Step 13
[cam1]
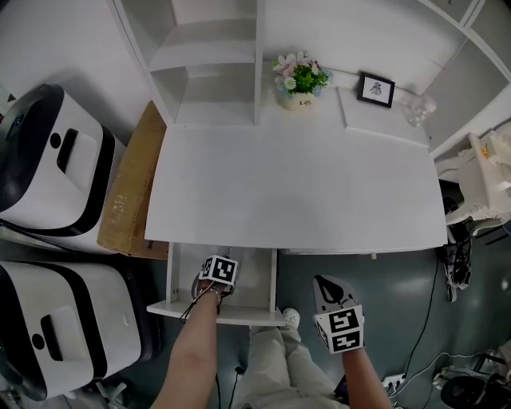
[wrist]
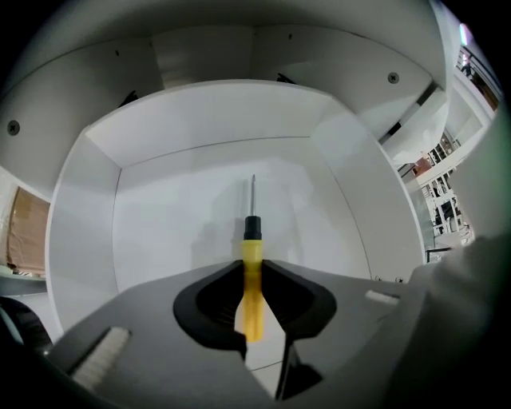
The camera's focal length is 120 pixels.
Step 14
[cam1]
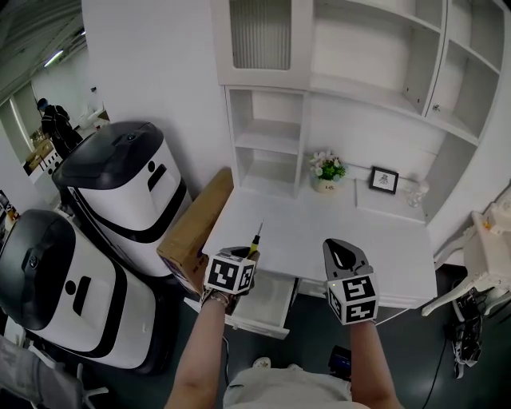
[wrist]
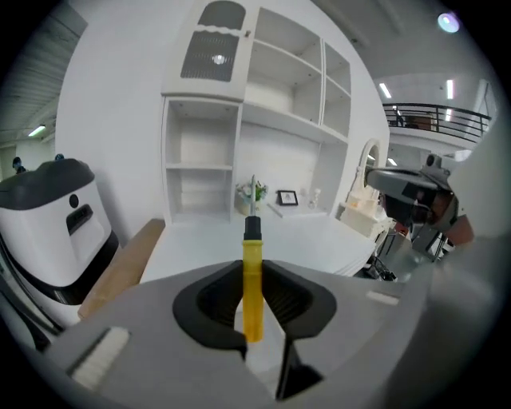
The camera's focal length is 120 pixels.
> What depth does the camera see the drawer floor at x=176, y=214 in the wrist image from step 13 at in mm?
Around 112 mm
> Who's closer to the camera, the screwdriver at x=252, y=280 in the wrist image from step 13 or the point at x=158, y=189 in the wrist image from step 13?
The screwdriver at x=252, y=280 in the wrist image from step 13
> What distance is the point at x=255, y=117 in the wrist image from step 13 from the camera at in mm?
Around 133 mm
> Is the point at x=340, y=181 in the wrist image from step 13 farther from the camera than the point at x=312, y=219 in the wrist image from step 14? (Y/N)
N
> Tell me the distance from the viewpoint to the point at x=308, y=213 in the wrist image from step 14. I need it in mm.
Around 744 mm
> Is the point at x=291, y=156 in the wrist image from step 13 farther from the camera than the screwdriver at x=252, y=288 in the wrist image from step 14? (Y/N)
Y
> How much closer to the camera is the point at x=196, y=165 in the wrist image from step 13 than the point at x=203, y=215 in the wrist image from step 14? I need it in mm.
431 mm
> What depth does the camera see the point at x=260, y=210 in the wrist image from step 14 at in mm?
Around 686 mm
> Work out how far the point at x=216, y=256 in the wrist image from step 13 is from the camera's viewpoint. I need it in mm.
Around 103 mm
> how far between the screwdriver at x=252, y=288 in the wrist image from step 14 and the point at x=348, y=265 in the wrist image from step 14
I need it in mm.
Around 459 mm
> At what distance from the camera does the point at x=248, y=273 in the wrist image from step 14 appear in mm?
Around 104 mm
